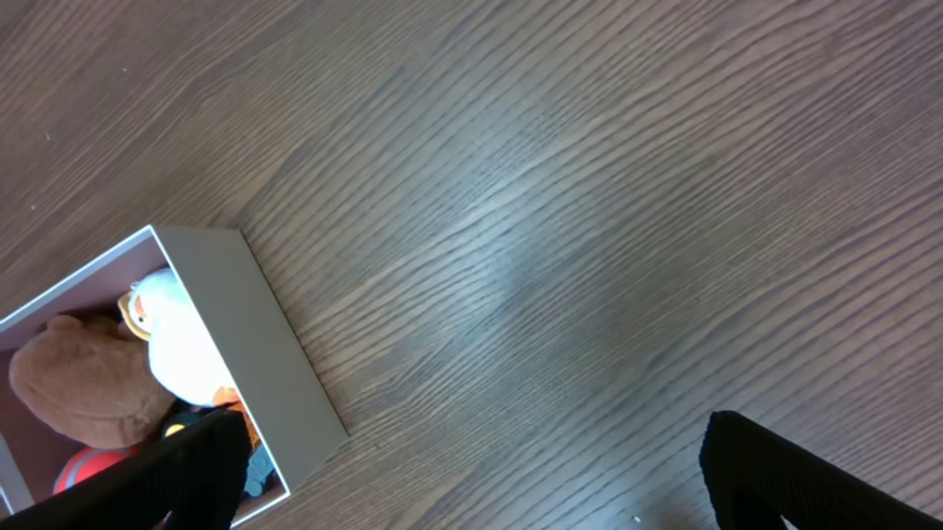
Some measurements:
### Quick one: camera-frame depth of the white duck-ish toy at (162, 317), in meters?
0.322 m

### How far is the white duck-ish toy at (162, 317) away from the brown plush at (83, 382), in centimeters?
7.0 cm

